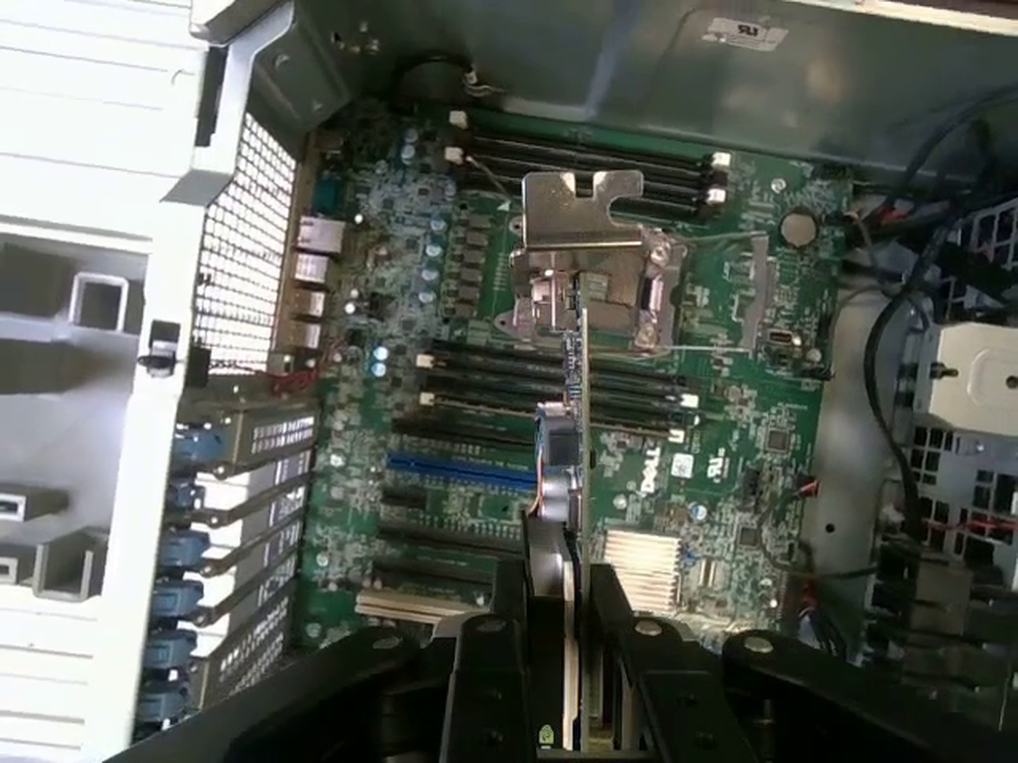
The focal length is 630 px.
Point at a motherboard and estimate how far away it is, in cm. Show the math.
Pixel: (442, 358)
Edges: (320, 373), (818, 409)
Size in the image = sqrt((818 - 320)**2 + (409 - 373)**2) = 499 px
Physical size ~ 28.6 cm
Distance from the camera = focal length * physical size / size in the image = 630 * 28.6 / 499 = 36.1 cm
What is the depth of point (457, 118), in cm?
33.8
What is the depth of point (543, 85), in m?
0.326
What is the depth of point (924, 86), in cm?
26.2
